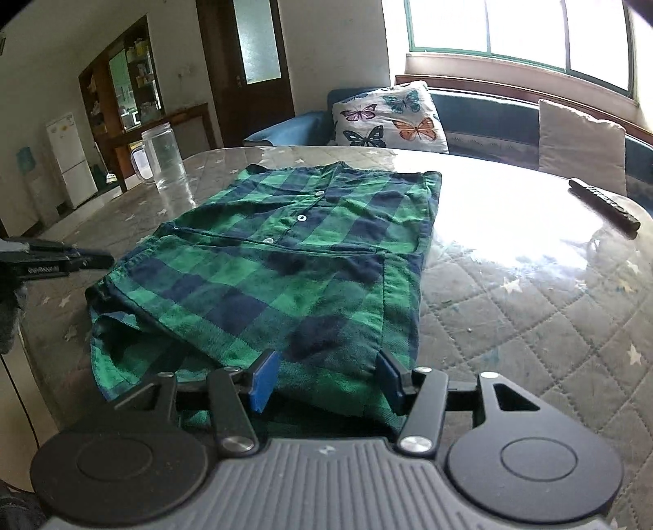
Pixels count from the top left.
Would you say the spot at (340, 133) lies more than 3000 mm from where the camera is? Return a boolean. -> False
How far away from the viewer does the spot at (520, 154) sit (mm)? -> 1411 mm.
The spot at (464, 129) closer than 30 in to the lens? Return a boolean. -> False
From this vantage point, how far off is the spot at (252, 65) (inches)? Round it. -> 89 in.
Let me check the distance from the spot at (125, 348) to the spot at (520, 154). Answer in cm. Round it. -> 196 cm.
